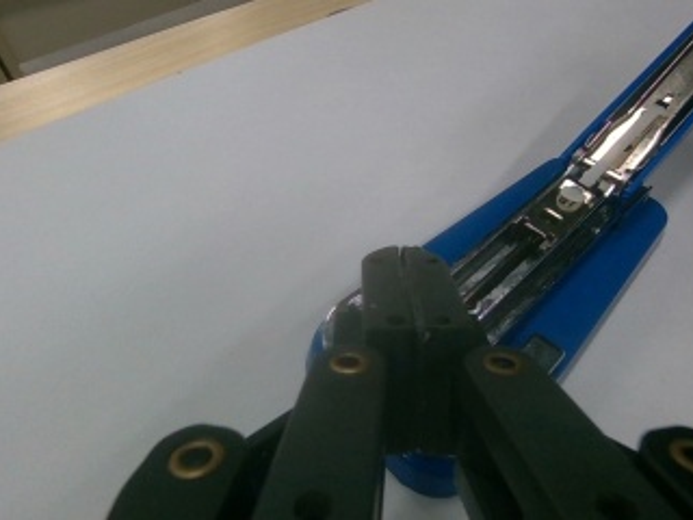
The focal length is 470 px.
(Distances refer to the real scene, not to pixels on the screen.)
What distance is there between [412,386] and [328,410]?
23 millimetres

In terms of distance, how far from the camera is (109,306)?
0.150m

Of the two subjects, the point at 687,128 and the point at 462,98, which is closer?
the point at 687,128

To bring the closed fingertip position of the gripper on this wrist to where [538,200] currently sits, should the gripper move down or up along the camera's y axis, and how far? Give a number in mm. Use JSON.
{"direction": "up", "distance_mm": 25}

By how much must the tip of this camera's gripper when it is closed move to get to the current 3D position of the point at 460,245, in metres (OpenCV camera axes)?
(0.024, -0.012, 0.031)

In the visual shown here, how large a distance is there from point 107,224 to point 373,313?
132mm

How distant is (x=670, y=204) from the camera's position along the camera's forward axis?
182 mm

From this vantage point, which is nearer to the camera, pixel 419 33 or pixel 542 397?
pixel 542 397

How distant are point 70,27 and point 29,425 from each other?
134.9 cm

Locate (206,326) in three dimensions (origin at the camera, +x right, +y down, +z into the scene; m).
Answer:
(-0.043, 0.020, 0.146)

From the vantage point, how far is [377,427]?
0.060m

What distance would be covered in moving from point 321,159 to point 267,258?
5.8 centimetres

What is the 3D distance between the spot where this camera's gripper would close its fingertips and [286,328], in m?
0.045

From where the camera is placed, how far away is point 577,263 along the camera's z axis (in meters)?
0.142

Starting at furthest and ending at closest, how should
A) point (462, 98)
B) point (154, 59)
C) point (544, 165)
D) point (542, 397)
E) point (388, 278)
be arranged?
1. point (154, 59)
2. point (462, 98)
3. point (544, 165)
4. point (388, 278)
5. point (542, 397)

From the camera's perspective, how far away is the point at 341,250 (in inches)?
6.55

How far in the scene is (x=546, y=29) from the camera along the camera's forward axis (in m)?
0.283

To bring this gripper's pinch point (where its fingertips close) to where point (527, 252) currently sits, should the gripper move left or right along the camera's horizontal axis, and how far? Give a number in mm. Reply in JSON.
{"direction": "right", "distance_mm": 38}

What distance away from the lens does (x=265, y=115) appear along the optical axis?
22.0 cm

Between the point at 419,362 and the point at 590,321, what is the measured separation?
81mm

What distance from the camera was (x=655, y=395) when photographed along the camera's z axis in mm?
130

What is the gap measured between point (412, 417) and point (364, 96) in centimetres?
18.5

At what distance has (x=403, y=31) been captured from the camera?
280 mm

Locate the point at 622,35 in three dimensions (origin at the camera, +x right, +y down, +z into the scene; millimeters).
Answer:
(166, -135, 278)

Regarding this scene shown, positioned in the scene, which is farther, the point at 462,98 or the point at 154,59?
the point at 154,59

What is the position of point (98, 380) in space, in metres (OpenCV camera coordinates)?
(-0.070, 0.034, 0.134)

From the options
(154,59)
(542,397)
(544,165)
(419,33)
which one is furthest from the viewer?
(154,59)
